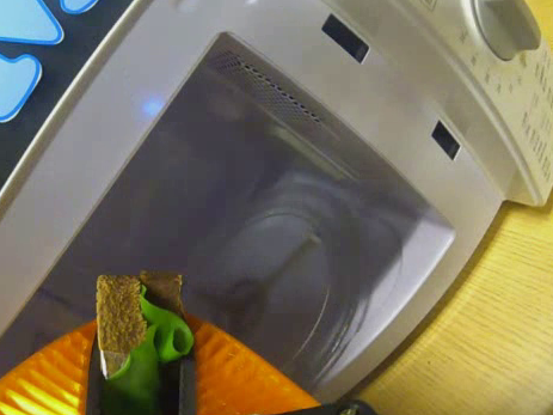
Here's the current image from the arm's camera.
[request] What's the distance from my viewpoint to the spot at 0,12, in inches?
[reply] I'd estimate 14.5 in.
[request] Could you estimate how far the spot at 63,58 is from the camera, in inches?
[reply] Depth: 16.9 in.
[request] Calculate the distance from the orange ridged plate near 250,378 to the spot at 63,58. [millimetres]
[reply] Somewhere around 513 mm.
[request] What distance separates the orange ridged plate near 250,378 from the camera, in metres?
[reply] It's 0.099 m away.
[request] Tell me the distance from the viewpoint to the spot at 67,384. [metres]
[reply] The depth is 0.083 m.
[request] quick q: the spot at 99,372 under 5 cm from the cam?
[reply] nope
